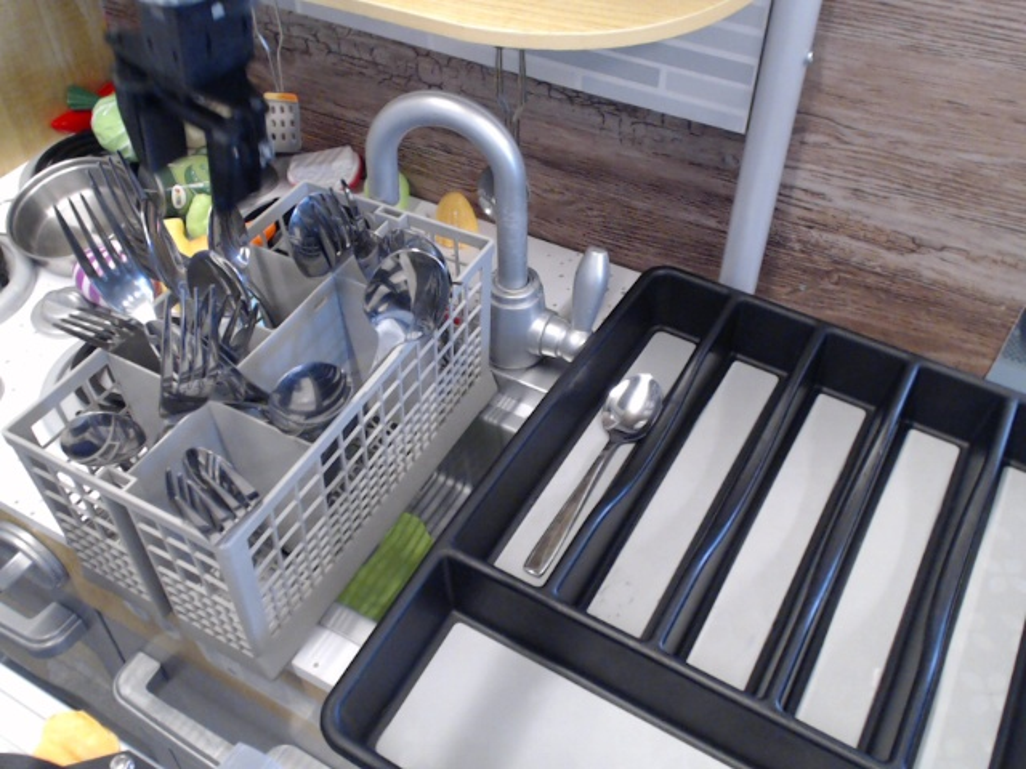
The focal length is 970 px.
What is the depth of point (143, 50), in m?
0.481
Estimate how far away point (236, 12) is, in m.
0.465
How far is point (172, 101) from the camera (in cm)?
48.5
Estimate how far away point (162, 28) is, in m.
0.446
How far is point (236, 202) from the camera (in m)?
0.505
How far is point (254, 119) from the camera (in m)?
0.462
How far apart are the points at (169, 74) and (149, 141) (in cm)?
5.7
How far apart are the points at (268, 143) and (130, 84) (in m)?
0.080
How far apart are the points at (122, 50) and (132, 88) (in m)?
0.019
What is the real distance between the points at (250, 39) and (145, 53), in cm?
5.2
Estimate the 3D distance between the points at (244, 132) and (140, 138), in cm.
7.0
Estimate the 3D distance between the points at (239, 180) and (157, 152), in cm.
5.6
